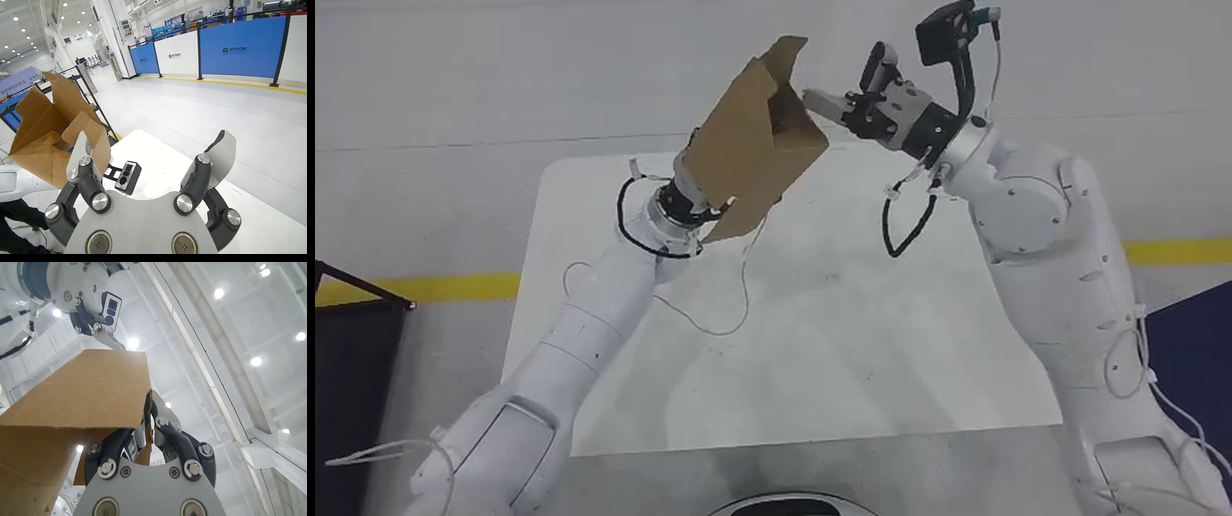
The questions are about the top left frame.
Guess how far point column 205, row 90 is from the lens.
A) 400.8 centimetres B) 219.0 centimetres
B)

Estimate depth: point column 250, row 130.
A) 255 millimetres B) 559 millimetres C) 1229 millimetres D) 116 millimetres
C)

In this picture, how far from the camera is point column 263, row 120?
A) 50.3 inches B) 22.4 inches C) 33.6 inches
A)

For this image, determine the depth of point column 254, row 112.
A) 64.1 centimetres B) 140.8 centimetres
B)

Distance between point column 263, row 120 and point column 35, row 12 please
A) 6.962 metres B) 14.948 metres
A)

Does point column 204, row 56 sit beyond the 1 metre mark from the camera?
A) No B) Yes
B)

